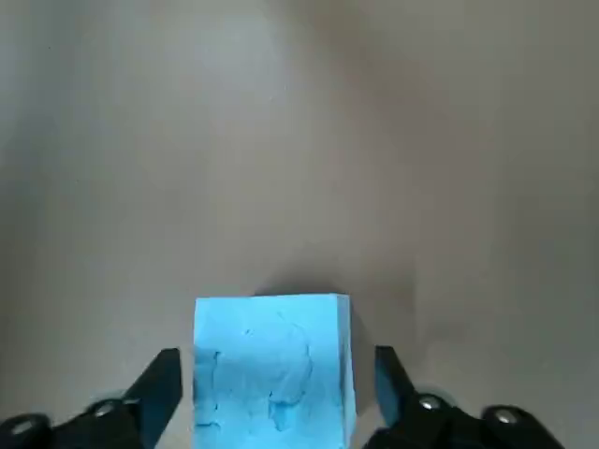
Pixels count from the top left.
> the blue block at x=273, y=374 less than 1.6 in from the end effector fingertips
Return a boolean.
True
